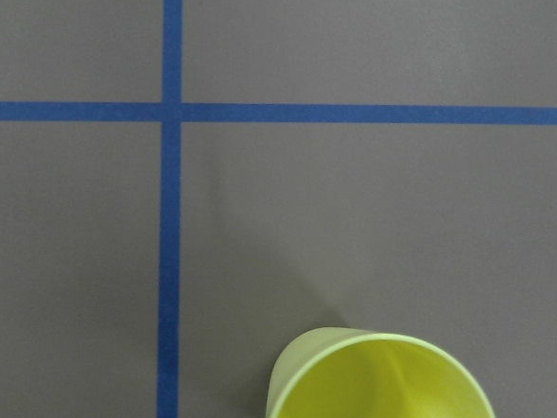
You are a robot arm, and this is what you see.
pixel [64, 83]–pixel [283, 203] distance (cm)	12.7
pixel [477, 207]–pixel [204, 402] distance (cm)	17.8
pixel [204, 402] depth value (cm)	22.2
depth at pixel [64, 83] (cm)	22.3
